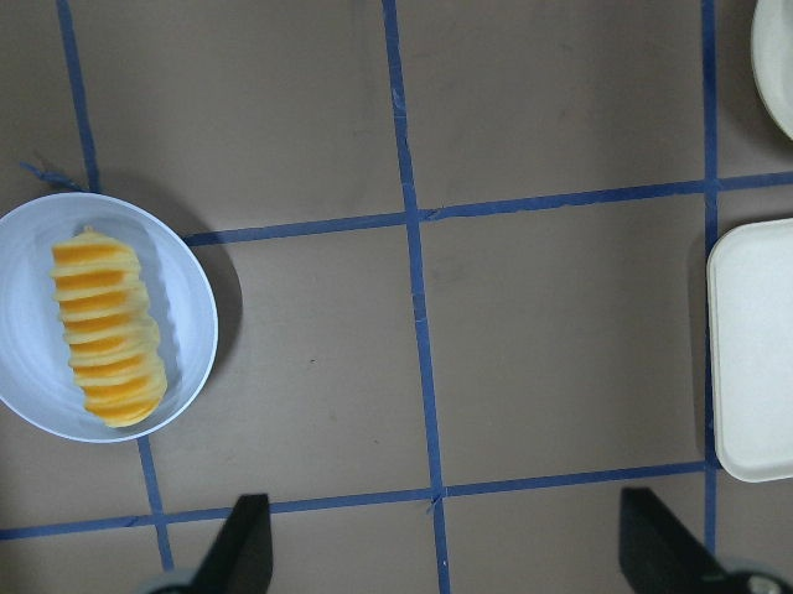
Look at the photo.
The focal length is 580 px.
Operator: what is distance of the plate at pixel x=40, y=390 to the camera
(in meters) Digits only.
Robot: 0.475
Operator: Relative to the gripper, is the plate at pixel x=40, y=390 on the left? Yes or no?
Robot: Yes
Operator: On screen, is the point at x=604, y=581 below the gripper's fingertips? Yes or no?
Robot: Yes
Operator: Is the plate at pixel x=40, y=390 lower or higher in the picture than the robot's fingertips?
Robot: Higher
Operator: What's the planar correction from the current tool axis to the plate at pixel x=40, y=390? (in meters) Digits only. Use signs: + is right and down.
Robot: (-0.310, 0.054)
